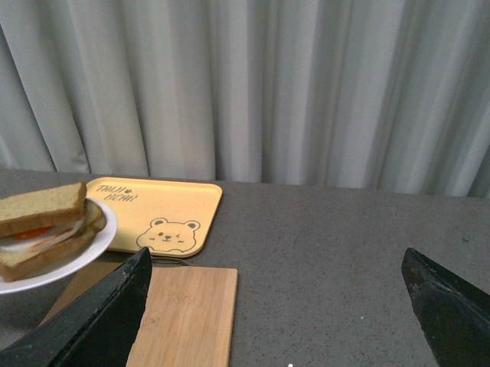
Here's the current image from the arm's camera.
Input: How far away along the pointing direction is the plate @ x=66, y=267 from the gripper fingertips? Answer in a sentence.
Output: Measured along the approach axis, the fingertips are short of the plate @ x=66, y=267 by 7.3 in.
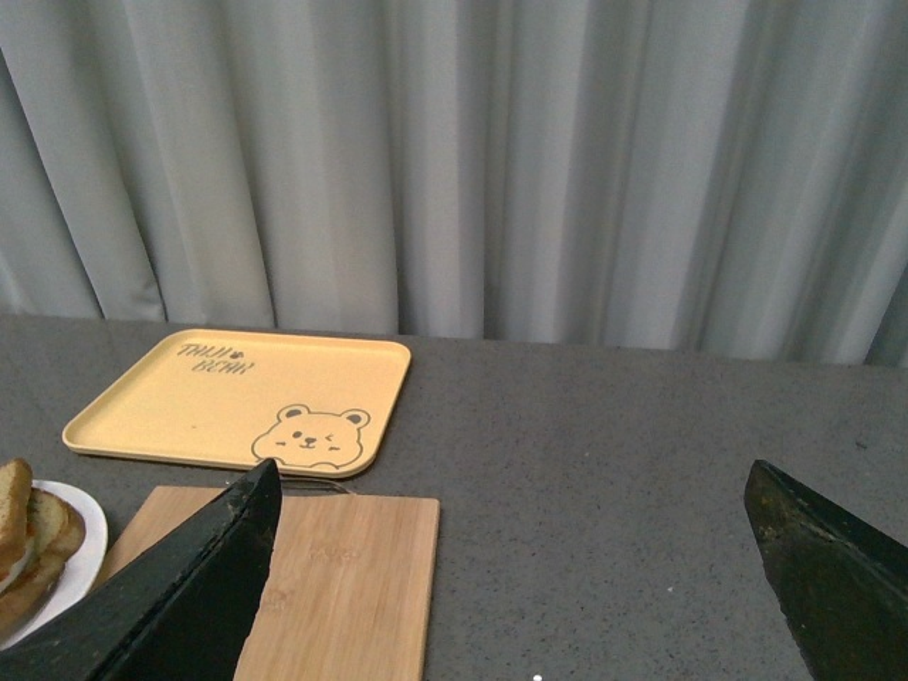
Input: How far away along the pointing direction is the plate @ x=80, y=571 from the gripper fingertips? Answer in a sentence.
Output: Measured along the approach axis, the fingertips are short of the plate @ x=80, y=571 by 7.2 in.
